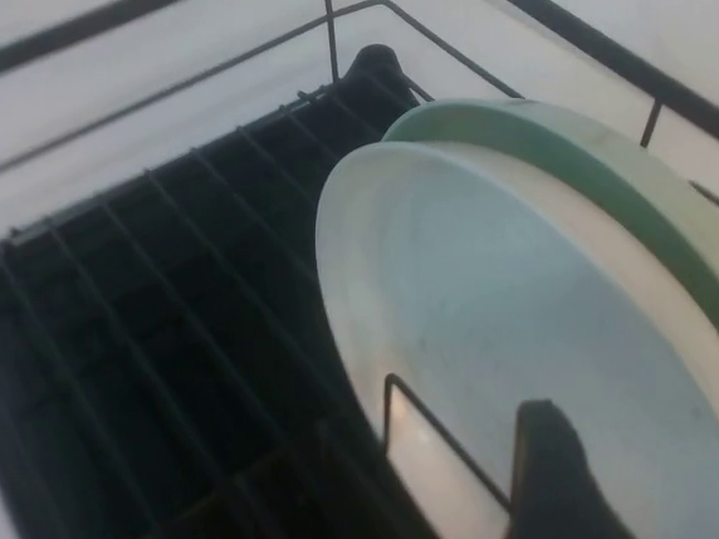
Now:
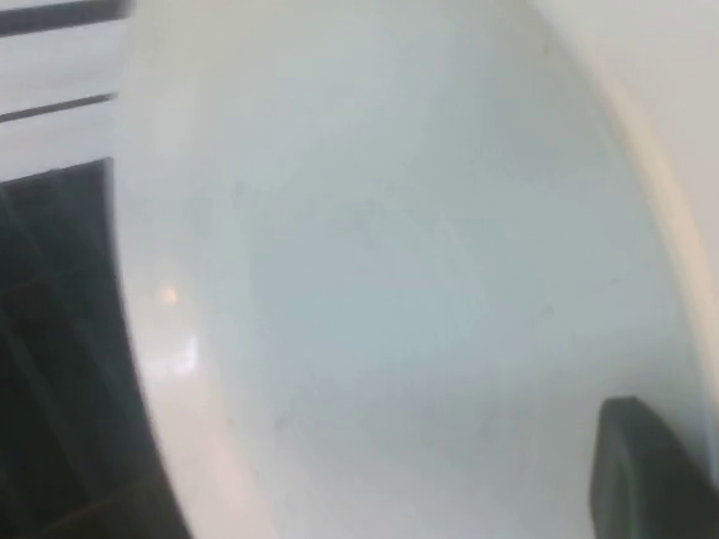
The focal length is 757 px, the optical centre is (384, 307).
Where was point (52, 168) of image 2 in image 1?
[190, 152]
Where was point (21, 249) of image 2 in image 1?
[173, 230]
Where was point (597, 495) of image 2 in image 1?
on the gripper
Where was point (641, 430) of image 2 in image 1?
on the gripper
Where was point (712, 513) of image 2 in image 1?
on the gripper
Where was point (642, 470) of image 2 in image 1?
on the gripper
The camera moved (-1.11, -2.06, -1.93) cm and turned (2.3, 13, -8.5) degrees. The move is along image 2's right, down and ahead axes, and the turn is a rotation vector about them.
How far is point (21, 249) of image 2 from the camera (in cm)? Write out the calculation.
In image 1: (173, 230)
Lens distortion: small
With the camera's turn undone = (173, 230) rotated by (-2.3, -13, 8.5) degrees = (-13, 208)
Shift in y = 208 - 249 = -41 px
Pixels from centre = 208 - 307 = -99 px
Depth = (focal length * move down - pixels from centre * move ahead) / shift = (757 * (-2.06) - (-99) * (-1.93)) / (-41) = (-1559.42 - 191.07) / (-41) = -1750.49 / (-41) = 42.7 cm
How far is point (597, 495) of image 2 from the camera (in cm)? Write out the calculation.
In image 1: it moves with the camera, so can't triangulate
Estimated depth ~ 11.4 cm
